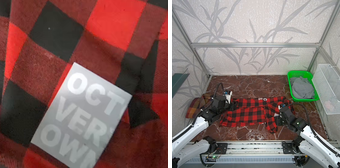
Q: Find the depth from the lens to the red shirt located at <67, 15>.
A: Maybe 6.9 inches.
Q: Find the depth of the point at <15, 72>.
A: Maybe 6.0 inches.
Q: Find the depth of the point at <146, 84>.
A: Maybe 7.0 inches.
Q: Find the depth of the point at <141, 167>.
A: Maybe 6.6 inches.
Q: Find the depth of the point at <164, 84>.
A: Maybe 7.0 inches.
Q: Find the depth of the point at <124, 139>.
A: Maybe 6.7 inches.
